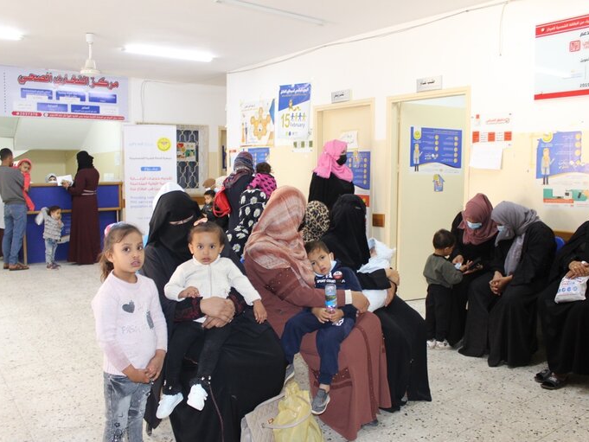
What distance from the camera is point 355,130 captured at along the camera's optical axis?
5935mm

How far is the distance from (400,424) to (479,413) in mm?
491

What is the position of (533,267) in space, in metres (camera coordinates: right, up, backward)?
(1.69, -0.33, -3.77)

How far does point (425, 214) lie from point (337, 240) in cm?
273

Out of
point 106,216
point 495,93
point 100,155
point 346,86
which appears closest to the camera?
point 495,93

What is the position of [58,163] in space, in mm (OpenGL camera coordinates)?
(-5215, 1261, -11757)

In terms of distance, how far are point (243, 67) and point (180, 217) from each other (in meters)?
5.41

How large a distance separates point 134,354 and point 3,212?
21.9ft

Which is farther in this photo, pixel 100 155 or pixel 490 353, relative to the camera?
pixel 100 155

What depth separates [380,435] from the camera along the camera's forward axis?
281 centimetres

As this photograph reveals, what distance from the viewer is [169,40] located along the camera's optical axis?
6.12 meters

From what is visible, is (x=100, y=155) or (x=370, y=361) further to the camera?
(x=100, y=155)

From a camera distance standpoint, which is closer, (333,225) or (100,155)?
(333,225)

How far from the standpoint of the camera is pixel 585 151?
3.91 m

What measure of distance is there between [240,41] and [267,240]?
405 centimetres

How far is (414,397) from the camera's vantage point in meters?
3.17

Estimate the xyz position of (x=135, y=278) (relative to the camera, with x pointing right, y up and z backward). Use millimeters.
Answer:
(-673, -245, -2253)

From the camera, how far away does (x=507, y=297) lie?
3795mm

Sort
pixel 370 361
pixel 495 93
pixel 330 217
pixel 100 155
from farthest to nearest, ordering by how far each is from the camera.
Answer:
pixel 100 155 → pixel 495 93 → pixel 330 217 → pixel 370 361

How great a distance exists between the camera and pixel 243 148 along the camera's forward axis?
777 centimetres

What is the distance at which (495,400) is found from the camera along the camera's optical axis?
3232 millimetres

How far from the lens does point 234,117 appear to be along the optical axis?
7.88 meters

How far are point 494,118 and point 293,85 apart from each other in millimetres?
2932
